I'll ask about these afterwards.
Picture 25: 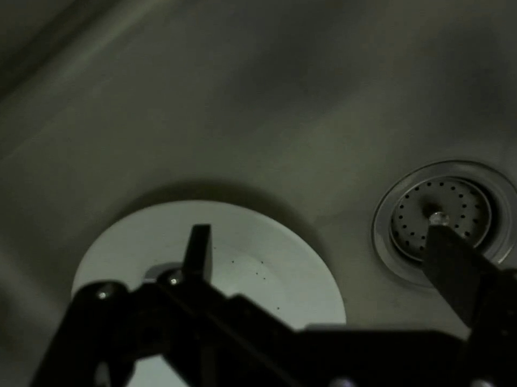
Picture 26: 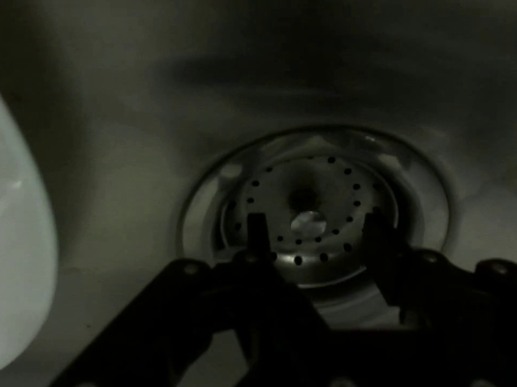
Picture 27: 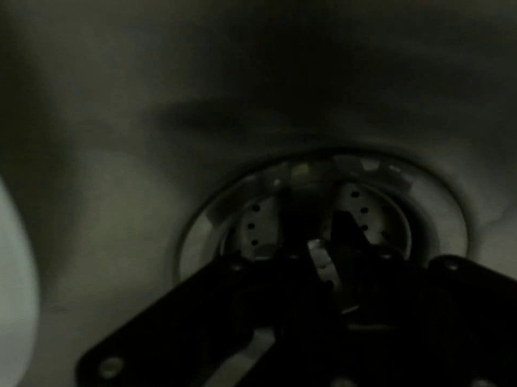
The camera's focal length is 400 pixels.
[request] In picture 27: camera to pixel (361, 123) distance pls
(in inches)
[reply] 4.7
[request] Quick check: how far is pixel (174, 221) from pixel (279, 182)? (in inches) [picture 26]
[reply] 1.8
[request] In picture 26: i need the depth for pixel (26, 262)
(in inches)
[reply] 5.2
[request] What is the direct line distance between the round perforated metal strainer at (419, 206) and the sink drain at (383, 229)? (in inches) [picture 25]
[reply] 1.3
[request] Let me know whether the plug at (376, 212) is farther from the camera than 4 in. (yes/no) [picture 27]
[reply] Yes.
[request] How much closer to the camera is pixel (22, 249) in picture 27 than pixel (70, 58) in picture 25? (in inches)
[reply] 7.1
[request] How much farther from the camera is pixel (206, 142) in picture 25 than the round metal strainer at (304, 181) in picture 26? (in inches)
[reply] 5.7
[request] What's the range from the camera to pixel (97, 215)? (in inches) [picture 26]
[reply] 6.2
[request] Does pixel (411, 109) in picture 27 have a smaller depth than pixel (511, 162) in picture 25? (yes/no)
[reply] Yes.
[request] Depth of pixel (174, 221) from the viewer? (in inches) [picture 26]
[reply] 6.3
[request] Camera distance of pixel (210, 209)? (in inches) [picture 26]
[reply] 6.2
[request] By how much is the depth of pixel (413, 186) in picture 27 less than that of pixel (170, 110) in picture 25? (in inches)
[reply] 6.2
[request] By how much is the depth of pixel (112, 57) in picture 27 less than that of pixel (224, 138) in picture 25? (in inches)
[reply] 7.7
